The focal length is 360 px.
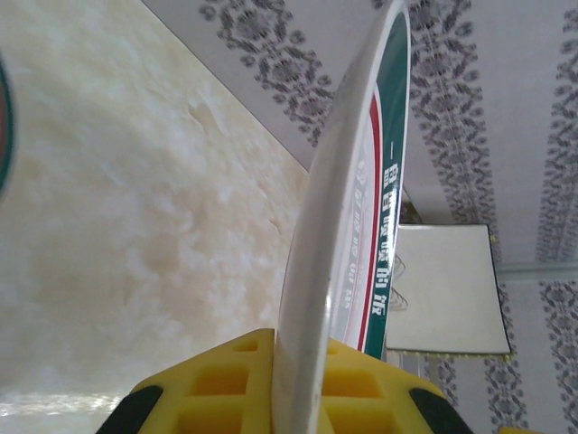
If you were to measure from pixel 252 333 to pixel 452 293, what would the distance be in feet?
1.892

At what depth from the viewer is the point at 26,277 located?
0.198 meters

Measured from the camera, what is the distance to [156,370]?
0.263 m

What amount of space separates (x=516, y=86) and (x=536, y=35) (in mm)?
61

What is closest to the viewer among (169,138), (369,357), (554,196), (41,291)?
(369,357)

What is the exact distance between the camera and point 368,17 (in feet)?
0.986

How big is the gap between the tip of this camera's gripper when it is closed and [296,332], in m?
0.038

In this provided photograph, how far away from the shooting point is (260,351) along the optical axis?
0.258 ft

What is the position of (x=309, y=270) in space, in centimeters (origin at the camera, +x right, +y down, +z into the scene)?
(0.4, 0.9, 6.1)

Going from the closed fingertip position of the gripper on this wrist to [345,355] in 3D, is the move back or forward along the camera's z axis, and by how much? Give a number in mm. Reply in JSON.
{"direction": "back", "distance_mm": 17}

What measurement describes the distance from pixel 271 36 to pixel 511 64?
0.750 feet

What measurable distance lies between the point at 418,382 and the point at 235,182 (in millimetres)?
328

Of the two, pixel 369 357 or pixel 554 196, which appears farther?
pixel 554 196

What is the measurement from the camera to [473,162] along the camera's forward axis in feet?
1.592

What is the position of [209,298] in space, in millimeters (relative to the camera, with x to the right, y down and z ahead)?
(-66, 71, 321)

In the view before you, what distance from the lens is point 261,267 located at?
1.299ft

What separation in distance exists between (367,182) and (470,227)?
545 mm

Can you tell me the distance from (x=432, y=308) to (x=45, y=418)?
20.88 inches

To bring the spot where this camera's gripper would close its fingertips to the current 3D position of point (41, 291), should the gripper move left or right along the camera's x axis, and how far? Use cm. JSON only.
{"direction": "left", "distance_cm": 14.1}

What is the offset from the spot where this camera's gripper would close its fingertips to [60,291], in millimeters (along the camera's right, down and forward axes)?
(-135, 9, 119)

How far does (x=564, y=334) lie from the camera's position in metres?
0.764

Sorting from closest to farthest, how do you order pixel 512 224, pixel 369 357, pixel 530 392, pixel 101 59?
pixel 369 357 < pixel 101 59 < pixel 512 224 < pixel 530 392

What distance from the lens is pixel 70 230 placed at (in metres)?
0.223

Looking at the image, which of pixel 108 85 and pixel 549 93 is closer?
pixel 108 85

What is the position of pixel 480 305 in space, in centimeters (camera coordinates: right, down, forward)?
(32.0, 13.8, 57.3)

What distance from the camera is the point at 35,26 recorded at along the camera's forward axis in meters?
0.221

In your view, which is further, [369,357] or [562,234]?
[562,234]
